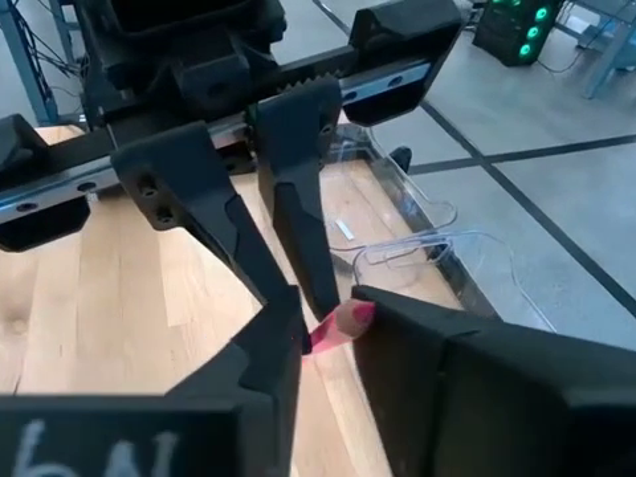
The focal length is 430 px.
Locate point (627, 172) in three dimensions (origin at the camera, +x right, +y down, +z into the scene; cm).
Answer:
(165.1, -35.1, 238.3)

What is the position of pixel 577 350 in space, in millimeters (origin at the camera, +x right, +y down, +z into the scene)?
(31, 14, 54)

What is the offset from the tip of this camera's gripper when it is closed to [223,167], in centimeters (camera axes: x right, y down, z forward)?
(-3.4, -4.0, 2.5)

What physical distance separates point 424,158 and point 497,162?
392 mm

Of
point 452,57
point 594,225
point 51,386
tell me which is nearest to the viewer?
point 51,386

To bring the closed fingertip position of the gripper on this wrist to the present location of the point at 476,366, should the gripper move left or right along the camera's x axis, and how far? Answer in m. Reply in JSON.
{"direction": "right", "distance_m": 0.017}

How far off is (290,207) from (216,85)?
4.7 cm

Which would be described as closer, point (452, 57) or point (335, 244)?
point (335, 244)

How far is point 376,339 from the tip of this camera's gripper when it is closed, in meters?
0.019

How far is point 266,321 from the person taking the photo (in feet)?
0.276

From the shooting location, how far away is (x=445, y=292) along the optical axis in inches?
20.92

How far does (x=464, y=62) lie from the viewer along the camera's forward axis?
10.917ft

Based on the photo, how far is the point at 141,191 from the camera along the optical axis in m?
0.139

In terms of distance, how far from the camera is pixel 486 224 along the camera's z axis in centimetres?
197.4

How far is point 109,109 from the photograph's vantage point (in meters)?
0.131

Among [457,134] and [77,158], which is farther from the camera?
[457,134]

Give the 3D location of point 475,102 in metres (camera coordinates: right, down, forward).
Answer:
(1.017, -0.884, 2.852)

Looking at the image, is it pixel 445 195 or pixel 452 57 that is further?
pixel 452 57

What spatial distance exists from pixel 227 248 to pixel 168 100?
0.054 meters

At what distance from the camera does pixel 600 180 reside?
2.301 metres

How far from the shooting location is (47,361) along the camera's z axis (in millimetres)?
414

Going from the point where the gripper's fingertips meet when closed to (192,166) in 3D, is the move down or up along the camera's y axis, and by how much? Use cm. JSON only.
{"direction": "up", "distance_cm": 4.0}

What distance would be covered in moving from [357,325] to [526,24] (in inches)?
150.61

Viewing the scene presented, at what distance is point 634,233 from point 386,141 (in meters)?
1.234

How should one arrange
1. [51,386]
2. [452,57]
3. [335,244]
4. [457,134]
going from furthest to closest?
[452,57] → [457,134] → [335,244] → [51,386]

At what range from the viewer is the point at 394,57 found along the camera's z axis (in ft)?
0.554

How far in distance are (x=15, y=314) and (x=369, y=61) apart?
1.548 feet
